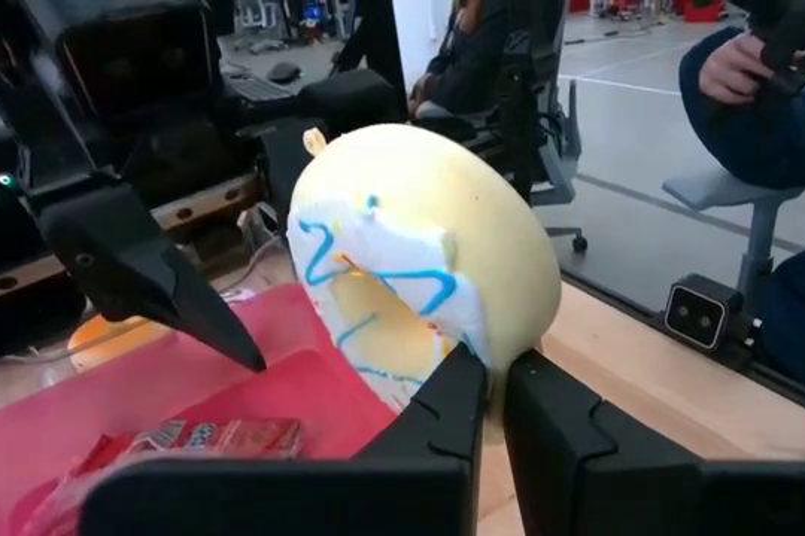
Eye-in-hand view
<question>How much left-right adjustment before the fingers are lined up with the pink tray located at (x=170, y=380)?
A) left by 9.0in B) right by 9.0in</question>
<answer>A)</answer>
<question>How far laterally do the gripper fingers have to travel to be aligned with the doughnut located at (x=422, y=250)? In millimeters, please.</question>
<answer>Left by 15mm.</answer>
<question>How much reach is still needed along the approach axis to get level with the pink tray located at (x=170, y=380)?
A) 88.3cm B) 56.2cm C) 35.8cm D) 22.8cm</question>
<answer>D)</answer>
